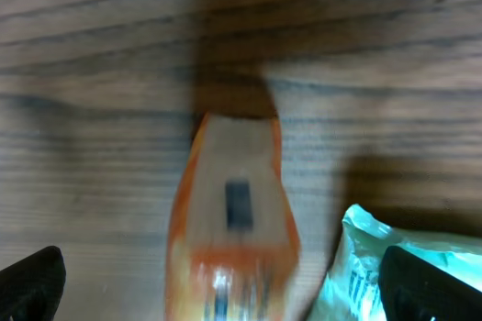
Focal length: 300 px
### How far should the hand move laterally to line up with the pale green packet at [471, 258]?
3.4 inches right

